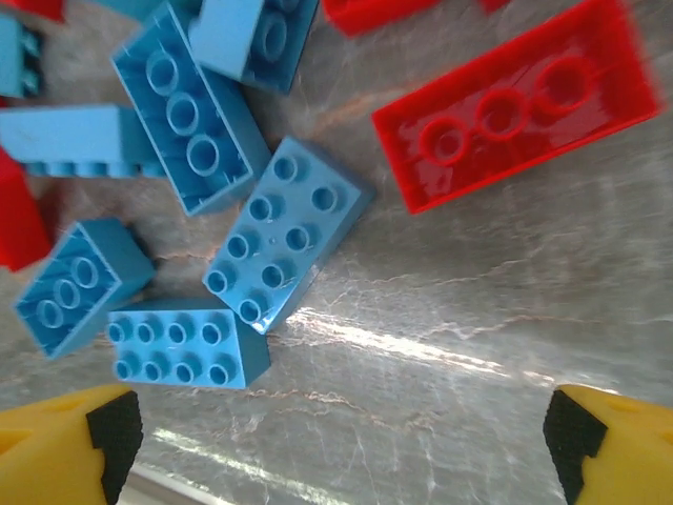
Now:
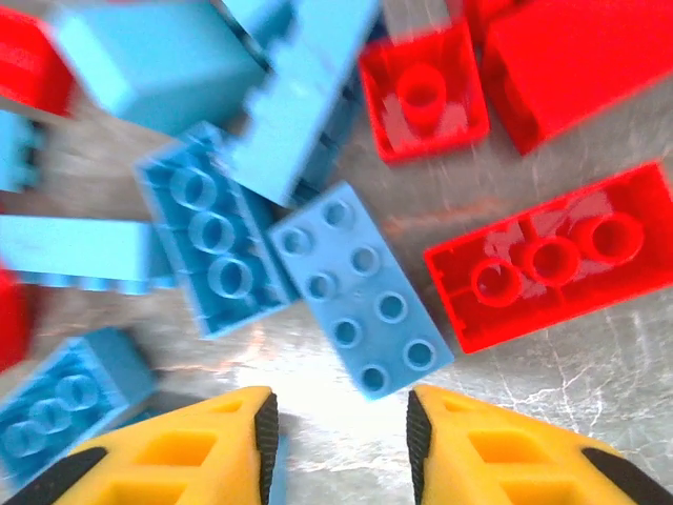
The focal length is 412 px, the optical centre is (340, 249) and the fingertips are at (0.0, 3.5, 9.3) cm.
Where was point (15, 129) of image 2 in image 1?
[18, 35]
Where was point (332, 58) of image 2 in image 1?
out of view
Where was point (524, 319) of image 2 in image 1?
[474, 177]
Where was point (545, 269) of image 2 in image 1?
[496, 125]
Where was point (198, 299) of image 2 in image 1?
[174, 178]
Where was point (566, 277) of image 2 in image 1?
[516, 129]
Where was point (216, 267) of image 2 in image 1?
[190, 147]
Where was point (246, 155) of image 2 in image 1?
[199, 30]
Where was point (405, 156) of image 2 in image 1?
[353, 13]
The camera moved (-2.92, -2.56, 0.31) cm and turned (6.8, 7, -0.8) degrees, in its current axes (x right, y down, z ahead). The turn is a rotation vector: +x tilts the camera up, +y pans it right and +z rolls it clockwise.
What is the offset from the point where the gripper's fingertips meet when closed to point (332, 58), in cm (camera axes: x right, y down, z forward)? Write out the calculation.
In image 1: out of view, so can't triangulate
Depth ~ 11.3 cm
Right of the camera = (x - centre x) * depth / focal length = (332 - 340) * 11.3 / 412 = -0.2 cm
Down from the camera = (y - centre y) * depth / focal length = (58 - 249) * 11.3 / 412 = -5.2 cm
From the fingertips = (right, down, depth) - fingertips = (-0.2, -5.2, 11.3) - (0.0, 3.5, 9.3) = (-0.2, -8.7, 2.0) cm
Between the fingers? no
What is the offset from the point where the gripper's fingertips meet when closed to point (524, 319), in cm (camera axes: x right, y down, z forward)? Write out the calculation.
In image 1: (474, 177)
Lens distortion: small
Without the rotation = (474, 177) rotated by (-6.8, -7, 0.8) degrees = (419, 230)
Parallax in x = 419 - 524 = -105 px
Pixels from centre = 419 - 340 = 79 px
Depth = (focal length * move right - pixels from centre * move ahead) / parallax = (412 * (-2.92) - 79 * 0.31) / (-105) = (-1203.04 - 24.49) / (-105) = -1227.53 / (-105) = 11.7 cm
Right of the camera = (x - centre x) * depth / focal length = (524 - 340) * 11.7 / 412 = 5.2 cm
Down from the camera = (y - centre y) * depth / focal length = (319 - 249) * 11.7 / 412 = 2.0 cm
From the fingertips = (right, down, depth) - fingertips = (5.2, 2.0, 11.7) - (0.0, 3.5, 9.3) = (5.2, -1.5, 2.4) cm
Between the fingers? no
